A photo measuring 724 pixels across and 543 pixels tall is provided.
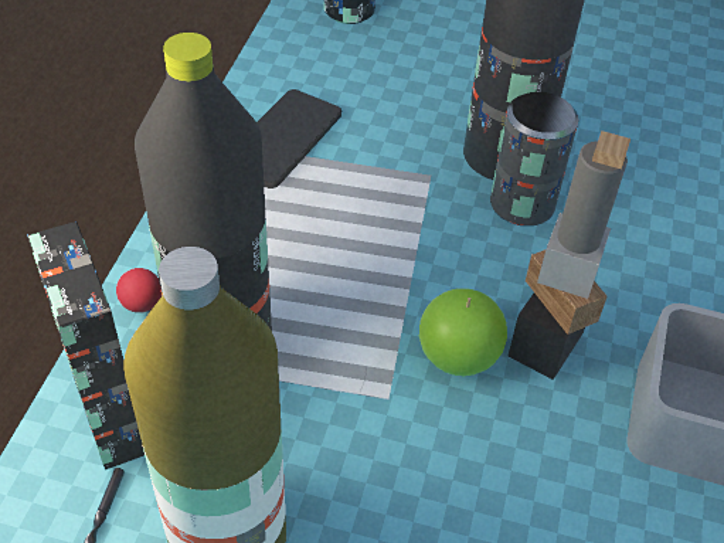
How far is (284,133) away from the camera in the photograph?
103.2cm

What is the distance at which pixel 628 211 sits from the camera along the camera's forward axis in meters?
0.989

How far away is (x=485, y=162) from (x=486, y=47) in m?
0.130

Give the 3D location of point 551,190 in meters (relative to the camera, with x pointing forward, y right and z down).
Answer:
(0.935, 0.182, -0.077)

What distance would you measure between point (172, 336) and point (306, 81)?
633 millimetres

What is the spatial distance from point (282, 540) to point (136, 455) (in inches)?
5.65

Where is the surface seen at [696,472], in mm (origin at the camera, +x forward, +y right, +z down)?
(787, 271, 163)

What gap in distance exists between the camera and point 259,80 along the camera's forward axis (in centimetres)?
110.3

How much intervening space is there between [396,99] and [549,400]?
0.413m

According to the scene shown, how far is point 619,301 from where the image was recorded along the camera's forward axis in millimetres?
912

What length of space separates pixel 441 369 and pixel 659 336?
181 millimetres

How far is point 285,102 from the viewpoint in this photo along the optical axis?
1.065m

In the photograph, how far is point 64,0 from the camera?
7.944 ft

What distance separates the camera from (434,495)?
774mm

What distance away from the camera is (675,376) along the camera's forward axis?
0.854 m

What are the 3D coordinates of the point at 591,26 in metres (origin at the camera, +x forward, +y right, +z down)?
(1.197, 0.281, -0.300)

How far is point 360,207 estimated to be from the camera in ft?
3.206
